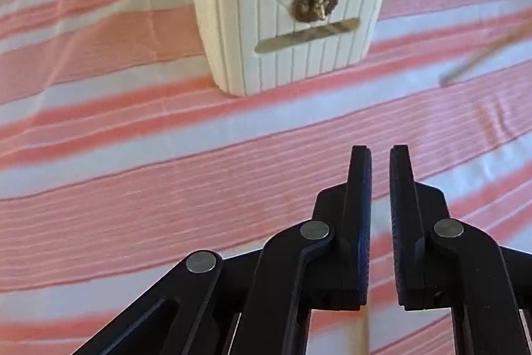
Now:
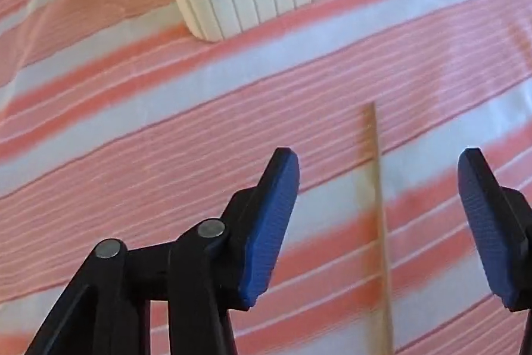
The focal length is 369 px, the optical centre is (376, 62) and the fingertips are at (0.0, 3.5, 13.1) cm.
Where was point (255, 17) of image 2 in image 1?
[274, 81]
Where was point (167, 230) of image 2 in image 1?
[189, 244]
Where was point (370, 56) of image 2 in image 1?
[363, 125]
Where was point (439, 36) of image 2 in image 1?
[419, 113]
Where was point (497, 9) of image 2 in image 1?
[469, 94]
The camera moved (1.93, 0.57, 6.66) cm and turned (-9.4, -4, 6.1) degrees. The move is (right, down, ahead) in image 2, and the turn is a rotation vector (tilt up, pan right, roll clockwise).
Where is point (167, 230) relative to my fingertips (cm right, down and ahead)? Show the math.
Match in image 1: (189, 244)
Lens distortion: too large to triangulate
Estimated depth ≈ 17.7 cm
Right of the camera ≈ -12.4 cm
Down from the camera ≈ 9.9 cm
From the fingertips = (right, down, depth) − fingertips = (-12.4, 9.9, 17.7) − (0.0, 3.5, 13.1) = (-12.4, 6.4, 4.6) cm
Would closing now pinch that exact spot? no
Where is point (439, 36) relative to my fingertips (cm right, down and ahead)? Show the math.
Match in image 1: (419, 113)
Lens distortion: too large to triangulate
Estimated depth ≈ 27.4 cm
Right of the camera = (x − centre x) × depth ÷ focal length = (439 − 376) × 27.4 ÷ 369 = 4.7 cm
Down from the camera = (y − centre y) × depth ÷ focal length = (36 − 62) × 27.4 ÷ 369 = -1.9 cm
From the fingertips = (right, down, depth) − fingertips = (4.7, -1.9, 27.4) − (0.0, 3.5, 13.1) = (4.7, -5.4, 14.3) cm
Would closing now pinch that exact spot? no
